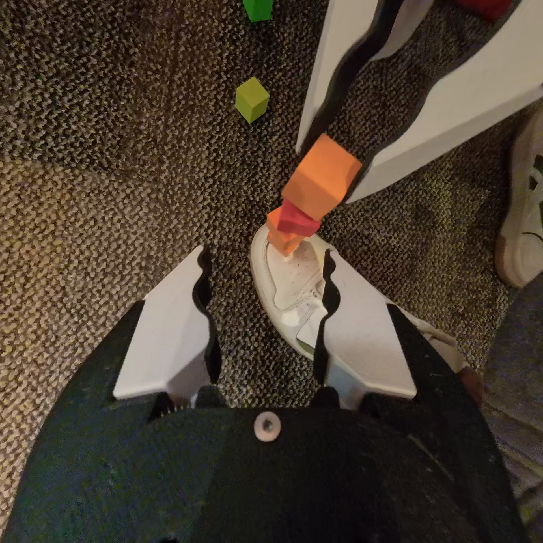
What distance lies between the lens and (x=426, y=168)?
325 millimetres

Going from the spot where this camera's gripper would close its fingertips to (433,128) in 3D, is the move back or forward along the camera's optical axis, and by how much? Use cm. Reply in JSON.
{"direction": "back", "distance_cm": 7.7}

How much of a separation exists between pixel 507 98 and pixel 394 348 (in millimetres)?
78

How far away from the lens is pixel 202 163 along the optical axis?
0.826 feet

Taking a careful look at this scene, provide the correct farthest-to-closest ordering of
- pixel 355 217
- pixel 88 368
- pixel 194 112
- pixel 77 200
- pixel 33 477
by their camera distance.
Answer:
pixel 355 217
pixel 194 112
pixel 77 200
pixel 88 368
pixel 33 477

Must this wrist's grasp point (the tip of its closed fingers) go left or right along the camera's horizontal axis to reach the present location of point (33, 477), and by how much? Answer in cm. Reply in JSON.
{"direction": "left", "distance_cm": 4.8}

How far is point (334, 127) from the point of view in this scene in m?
0.293

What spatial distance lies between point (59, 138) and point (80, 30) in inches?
4.47

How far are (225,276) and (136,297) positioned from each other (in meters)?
0.090

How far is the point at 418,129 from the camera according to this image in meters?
0.077

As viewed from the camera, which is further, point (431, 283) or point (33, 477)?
point (431, 283)

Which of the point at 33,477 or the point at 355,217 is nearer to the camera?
the point at 33,477

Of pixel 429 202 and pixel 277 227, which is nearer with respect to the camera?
pixel 277 227

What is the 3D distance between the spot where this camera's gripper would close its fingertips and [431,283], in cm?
27.9

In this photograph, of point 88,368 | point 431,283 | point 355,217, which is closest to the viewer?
point 88,368

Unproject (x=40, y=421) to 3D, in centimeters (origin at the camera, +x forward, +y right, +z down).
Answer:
(20.6, -20.9, 13.6)

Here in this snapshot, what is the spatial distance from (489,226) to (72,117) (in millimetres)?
547

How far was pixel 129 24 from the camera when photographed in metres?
0.240

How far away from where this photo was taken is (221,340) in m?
0.247

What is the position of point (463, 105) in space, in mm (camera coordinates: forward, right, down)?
(69, 58, -50)

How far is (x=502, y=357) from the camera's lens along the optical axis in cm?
8.6

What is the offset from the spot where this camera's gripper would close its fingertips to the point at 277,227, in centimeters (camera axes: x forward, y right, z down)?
(1.1, 0.5, -1.7)

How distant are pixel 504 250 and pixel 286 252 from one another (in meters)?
0.352

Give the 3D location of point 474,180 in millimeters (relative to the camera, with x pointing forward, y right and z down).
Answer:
(345, 307, -137)

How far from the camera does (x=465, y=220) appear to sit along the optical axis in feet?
1.107

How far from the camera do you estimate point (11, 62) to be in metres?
0.213

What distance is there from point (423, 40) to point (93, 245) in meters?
0.517
